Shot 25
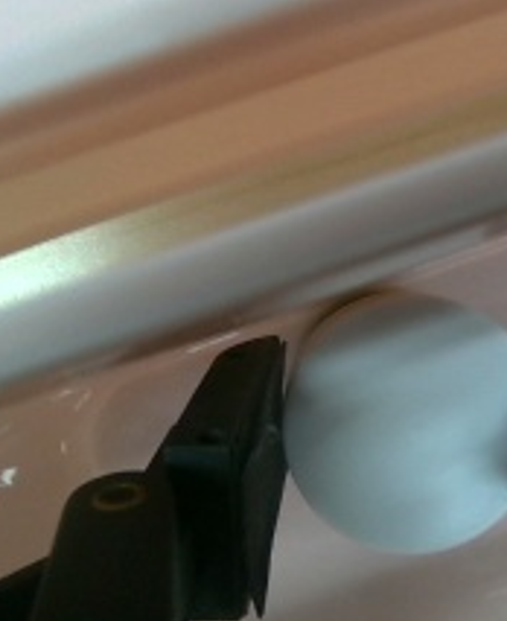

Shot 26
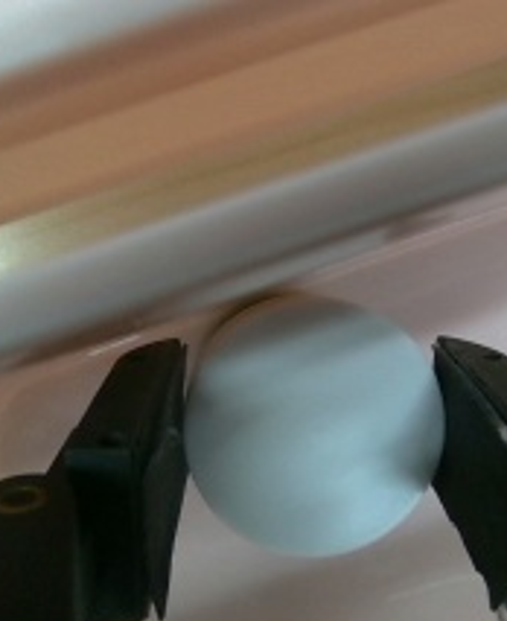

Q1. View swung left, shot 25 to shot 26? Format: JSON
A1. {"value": "no"}

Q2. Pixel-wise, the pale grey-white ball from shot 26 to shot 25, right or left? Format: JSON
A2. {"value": "right"}

